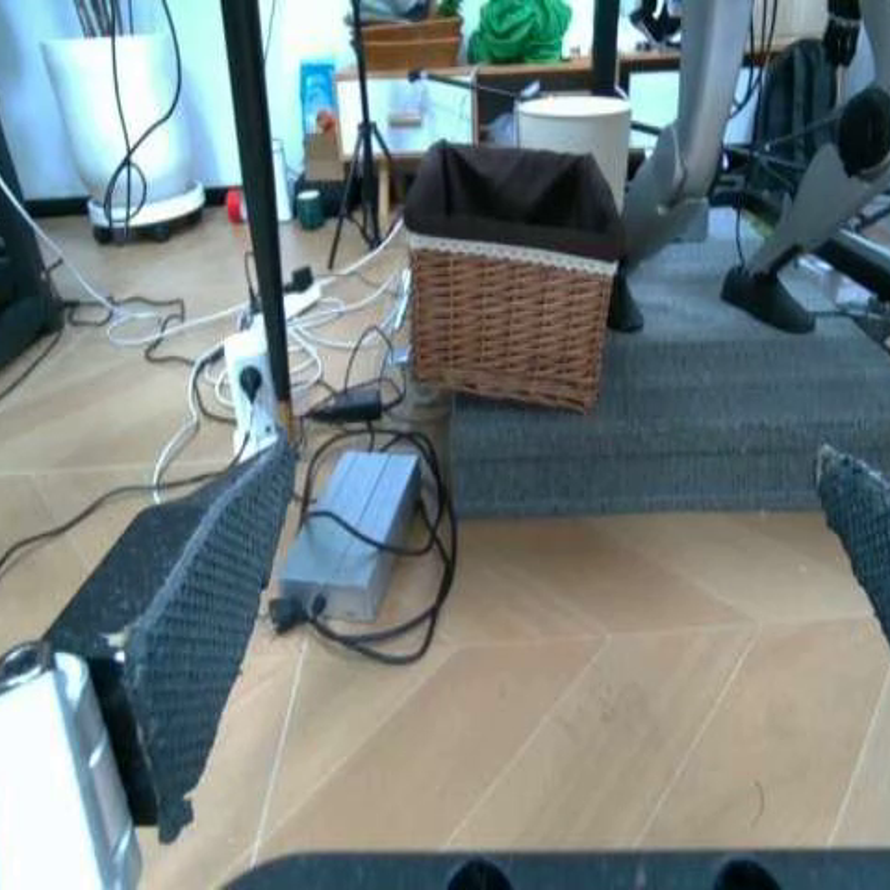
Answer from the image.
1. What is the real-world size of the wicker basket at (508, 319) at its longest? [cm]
~28.6cm
